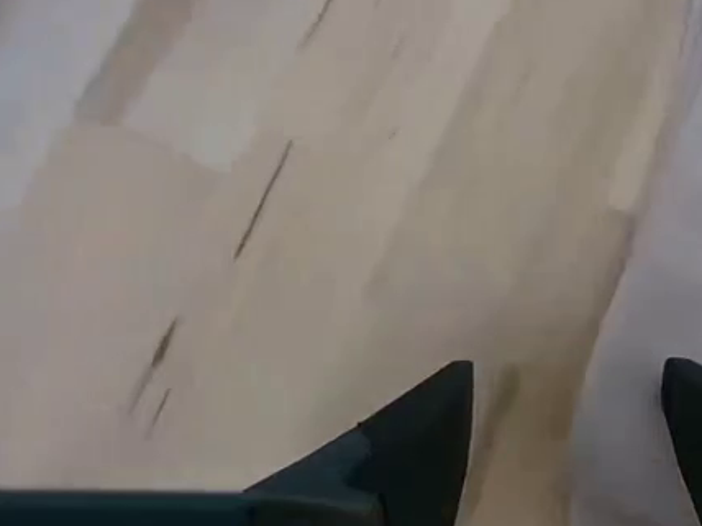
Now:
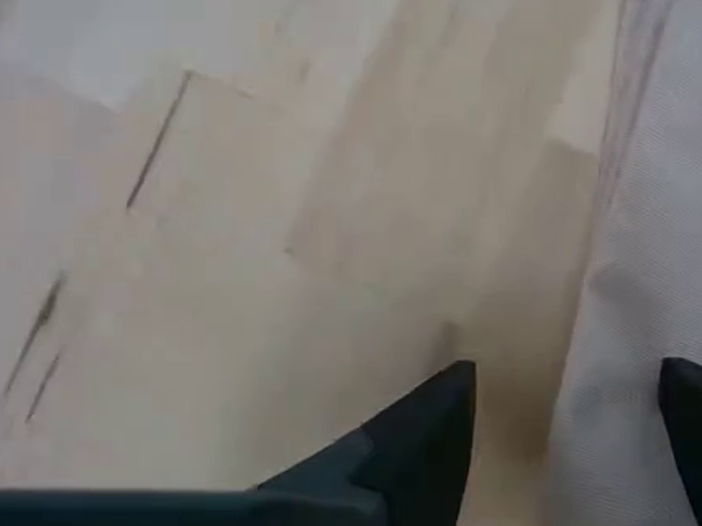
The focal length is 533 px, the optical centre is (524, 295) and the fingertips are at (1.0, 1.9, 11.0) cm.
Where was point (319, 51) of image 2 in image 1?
[404, 119]
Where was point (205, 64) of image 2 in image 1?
[303, 131]
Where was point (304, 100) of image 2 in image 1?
[389, 163]
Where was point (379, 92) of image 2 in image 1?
[455, 155]
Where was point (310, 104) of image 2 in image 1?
[395, 165]
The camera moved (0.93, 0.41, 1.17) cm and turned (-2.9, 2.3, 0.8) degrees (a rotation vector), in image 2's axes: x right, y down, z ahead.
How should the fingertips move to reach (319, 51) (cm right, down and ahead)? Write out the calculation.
Match in image 1: (404, 119)
Lens distortion: small
With the camera's turn undone = (404, 119) rotated by (2.9, -2.3, -0.8) degrees = (376, 88)
Disparity in x = 376 - 319 = 57 px
Pixels from centre = 376 - 524 = -148 px
Depth = (focal length * move right - pixels from centre * move ahead) / disparity = (533 * 0.93 - (-148) * 1.17) / 57 = (495.69 - (-173.16)) / 57 = 668.85 / 57 = 11.7 cm
Right of the camera = (x - centre x) * depth / focal length = (319 - 524) * 11.7 / 533 = -4.5 cm
Down from the camera = (y - centre y) * depth / focal length = (51 - 295) * 11.7 / 533 = -5.4 cm
Offset = (right, down, depth) - fingertips = (-4.5, -5.4, 11.7) - (1.0, 1.9, 11.0) = (-5.5, -7.3, 0.7) cm
Would closing now pinch that exact spot? no
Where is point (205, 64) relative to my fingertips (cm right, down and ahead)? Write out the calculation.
Match in image 1: (303, 131)
Lens distortion: small
With the camera's turn undone = (303, 131) rotated by (2.9, -2.3, -0.8) degrees = (271, 101)
Disparity in x = 271 - 205 = 66 px
Pixels from centre = 271 - 524 = -253 px
Depth = (focal length * move right - pixels from centre * move ahead) / disparity = (533 * 0.93 - (-253) * 1.17) / 66 = (495.69 - (-296.01)) / 66 = 791.7 / 66 = 12.0 cm
Right of the camera ~ -7.3 cm
Down from the camera ~ -5.3 cm
Offset = (right, down, depth) - fingertips = (-7.3, -5.3, 12.0) - (1.0, 1.9, 11.0) = (-8.3, -7.2, 1.0) cm
Would closing now pinch that exact spot? no
